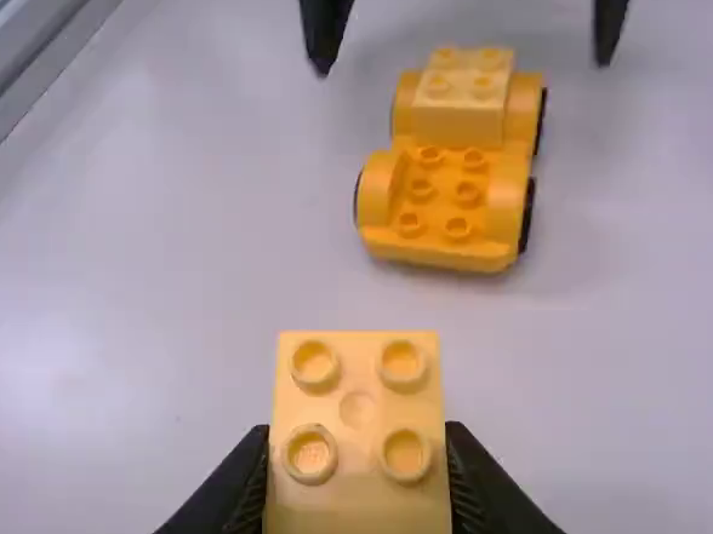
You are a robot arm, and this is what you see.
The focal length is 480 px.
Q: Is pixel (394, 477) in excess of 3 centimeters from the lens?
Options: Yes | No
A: Yes
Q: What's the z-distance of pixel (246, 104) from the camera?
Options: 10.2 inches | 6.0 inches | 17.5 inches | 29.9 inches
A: 10.2 inches
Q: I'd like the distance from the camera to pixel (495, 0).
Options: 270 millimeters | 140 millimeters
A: 270 millimeters
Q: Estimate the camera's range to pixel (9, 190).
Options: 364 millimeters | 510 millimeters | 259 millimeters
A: 259 millimeters
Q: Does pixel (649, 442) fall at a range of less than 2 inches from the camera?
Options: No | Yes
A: No
